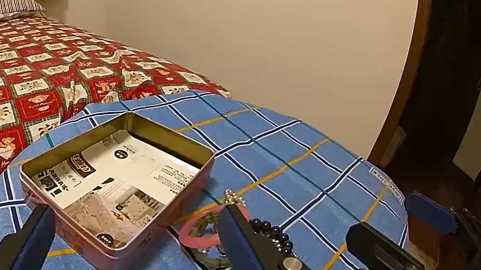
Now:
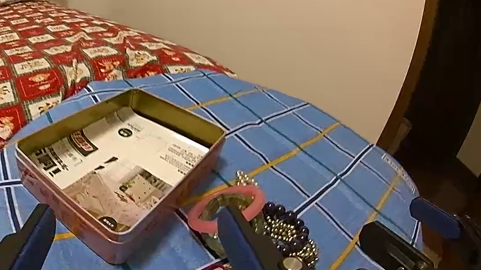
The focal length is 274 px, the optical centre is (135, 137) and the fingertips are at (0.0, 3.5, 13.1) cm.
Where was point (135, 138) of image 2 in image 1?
[130, 159]
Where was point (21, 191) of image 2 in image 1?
[25, 210]
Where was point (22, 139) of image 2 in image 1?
[25, 162]
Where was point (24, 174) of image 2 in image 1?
[27, 194]
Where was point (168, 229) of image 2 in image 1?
[160, 246]
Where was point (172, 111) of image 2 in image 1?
[165, 133]
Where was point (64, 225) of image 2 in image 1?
[65, 242]
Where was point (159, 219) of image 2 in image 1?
[152, 236]
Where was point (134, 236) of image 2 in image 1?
[129, 252]
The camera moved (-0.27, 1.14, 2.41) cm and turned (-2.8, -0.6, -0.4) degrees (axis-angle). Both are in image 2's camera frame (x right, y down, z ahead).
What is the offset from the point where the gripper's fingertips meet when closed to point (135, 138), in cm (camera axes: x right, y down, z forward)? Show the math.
In image 1: (130, 159)
Lens distortion: small
Without the rotation = (130, 159) rotated by (2.8, 0.6, 0.4) degrees = (133, 146)
Parallax in y = 146 - 138 = 8 px, too small to triangulate
Depth ≈ 35.6 cm
Right of the camera = (x - centre x) * depth / focal length = (135 - 135) * 35.6 / 274 = 0.0 cm
Down from the camera = (y - centre y) * depth / focal length = (138 - 137) * 35.6 / 274 = 0.1 cm
From the fingertips = (right, down, depth) - fingertips = (0.0, 0.1, 35.6) - (0.0, 3.5, 13.1) = (0.0, -3.4, 22.5) cm
Would the fingertips close on that exact spot? no
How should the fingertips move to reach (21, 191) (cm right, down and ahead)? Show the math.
In image 1: (25, 210)
Lens distortion: too large to triangulate
Depth ≈ 26.2 cm
Right of the camera ≈ -11.7 cm
Down from the camera ≈ 5.6 cm
From the fingertips = (right, down, depth) - fingertips = (-11.7, 5.6, 26.2) - (0.0, 3.5, 13.1) = (-11.7, 2.1, 13.1) cm
Would the fingertips close on that exact spot? no
